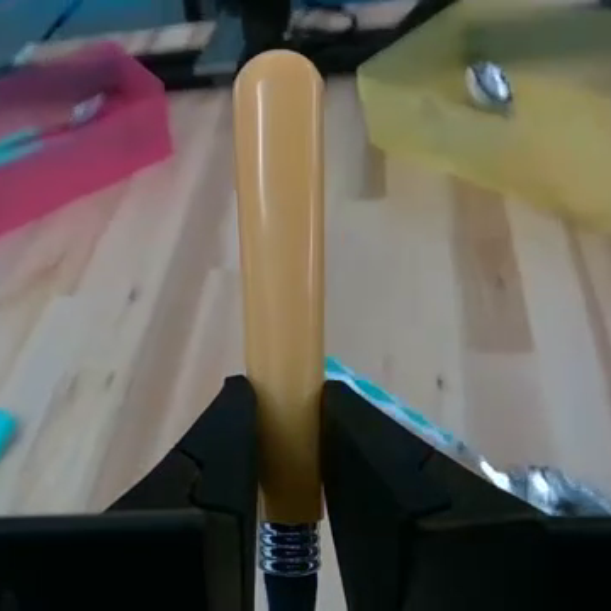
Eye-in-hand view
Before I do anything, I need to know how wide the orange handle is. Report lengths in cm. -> approximately 1.4 centimetres
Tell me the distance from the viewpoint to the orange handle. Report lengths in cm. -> approximately 9.5 centimetres
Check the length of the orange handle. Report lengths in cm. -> approximately 8.2 centimetres
